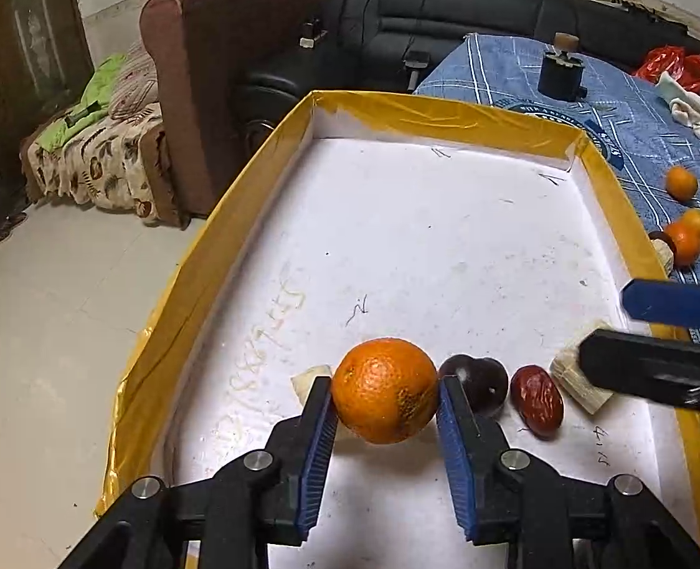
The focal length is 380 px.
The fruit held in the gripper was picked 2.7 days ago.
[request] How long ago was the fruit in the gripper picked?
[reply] 2.7 days ago
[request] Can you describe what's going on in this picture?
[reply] A black and blue gripper is holding an orange citrus fruit over a shallow white box edged with yellow tape. A wrinkled red date, dark round fruit and pale pieces lie in the box. Behind it are a black sofa and a blue cloth with more orange fruit on it.
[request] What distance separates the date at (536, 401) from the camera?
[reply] 130 millimeters.
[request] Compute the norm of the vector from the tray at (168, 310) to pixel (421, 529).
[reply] 124 millimeters.
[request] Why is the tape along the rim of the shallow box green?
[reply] It isn't green; it's yellow.
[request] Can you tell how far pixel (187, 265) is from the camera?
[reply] 147 millimeters.
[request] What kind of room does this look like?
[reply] It looks like a living room, with a black sofa and a pale tiled floor.
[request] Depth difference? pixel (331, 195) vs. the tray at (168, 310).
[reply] 112 millimeters.
